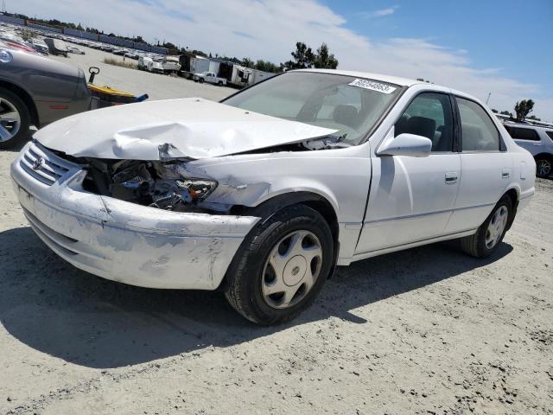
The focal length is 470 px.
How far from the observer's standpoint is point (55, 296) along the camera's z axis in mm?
2830

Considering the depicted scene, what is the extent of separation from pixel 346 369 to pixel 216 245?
1.01 metres

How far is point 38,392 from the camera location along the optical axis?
2076mm

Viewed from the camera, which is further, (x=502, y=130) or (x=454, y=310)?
(x=502, y=130)

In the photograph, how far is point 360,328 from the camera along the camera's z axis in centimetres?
315

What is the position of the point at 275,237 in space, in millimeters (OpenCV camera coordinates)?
(-7, 167, 2656)

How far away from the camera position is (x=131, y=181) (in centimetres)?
264

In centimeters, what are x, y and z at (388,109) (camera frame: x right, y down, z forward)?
(82, -72, 347)

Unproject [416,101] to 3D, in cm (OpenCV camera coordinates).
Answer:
(109, -83, 371)

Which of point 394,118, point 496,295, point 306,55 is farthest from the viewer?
point 306,55

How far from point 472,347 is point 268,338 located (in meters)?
1.41

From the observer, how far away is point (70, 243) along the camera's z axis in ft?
8.26

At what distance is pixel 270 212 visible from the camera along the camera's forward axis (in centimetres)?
264

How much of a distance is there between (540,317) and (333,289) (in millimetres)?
1740

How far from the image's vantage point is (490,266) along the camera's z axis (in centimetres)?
494

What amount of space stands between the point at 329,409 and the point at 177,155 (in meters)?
1.50

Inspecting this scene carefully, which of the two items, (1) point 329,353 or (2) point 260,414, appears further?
(1) point 329,353

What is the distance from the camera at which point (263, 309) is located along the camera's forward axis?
9.13 ft

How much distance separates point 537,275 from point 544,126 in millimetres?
13820

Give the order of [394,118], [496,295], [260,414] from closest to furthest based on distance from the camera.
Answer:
[260,414] < [394,118] < [496,295]

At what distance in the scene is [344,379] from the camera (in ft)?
8.41

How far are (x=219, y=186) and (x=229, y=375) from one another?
977 mm

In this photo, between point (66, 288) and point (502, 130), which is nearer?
point (66, 288)
